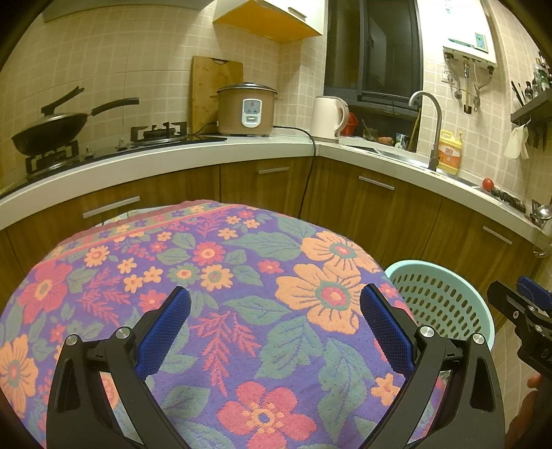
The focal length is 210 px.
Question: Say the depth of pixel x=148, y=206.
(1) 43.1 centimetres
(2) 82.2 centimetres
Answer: (1) 43.1 centimetres

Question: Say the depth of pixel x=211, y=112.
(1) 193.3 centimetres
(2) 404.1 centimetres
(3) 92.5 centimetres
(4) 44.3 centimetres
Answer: (3) 92.5 centimetres

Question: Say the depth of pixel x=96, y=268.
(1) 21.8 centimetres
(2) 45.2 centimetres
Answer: (1) 21.8 centimetres

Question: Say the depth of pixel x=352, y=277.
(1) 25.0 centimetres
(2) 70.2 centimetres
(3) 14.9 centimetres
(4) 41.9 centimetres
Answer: (1) 25.0 centimetres

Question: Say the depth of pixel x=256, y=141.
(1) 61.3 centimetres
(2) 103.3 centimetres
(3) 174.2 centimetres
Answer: (1) 61.3 centimetres

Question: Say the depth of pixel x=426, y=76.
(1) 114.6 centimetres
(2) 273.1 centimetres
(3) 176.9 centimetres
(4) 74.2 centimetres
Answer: (4) 74.2 centimetres

